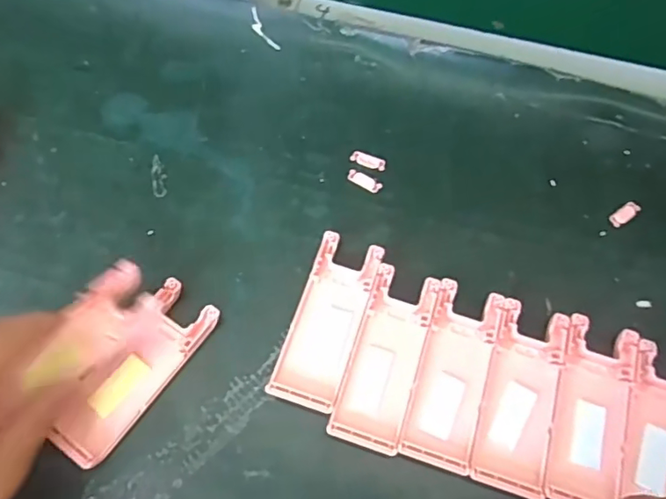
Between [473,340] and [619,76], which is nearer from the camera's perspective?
[473,340]

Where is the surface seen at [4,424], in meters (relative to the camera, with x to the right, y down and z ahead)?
(-0.148, 0.079, 0.244)

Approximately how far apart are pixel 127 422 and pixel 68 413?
0.03 meters

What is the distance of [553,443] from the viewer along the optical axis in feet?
0.97

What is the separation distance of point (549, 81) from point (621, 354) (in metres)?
0.19

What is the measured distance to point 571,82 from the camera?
0.39m

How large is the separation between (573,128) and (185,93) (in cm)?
28.1

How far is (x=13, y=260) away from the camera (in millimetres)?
338

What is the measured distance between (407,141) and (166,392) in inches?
8.98

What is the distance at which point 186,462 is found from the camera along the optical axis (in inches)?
11.50

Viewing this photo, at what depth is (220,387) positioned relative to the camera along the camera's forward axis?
30.9cm

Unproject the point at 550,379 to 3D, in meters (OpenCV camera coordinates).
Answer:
(0.125, 0.075, 0.310)

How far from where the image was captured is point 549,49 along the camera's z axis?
0.44 m

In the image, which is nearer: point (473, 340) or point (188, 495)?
point (188, 495)

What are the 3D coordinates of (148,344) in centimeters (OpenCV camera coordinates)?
(-10.8, 5.6, 31.7)

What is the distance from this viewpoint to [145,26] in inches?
16.41

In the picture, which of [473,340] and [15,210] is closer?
[473,340]

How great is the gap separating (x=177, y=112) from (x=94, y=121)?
0.06 metres

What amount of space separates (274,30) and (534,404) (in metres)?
0.32

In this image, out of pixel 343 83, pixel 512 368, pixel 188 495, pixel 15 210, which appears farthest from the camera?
pixel 343 83

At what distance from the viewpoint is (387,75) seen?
39.7cm

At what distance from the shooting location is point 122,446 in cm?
29.2

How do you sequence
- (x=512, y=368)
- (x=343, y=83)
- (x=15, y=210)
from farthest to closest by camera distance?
(x=343, y=83) > (x=15, y=210) > (x=512, y=368)
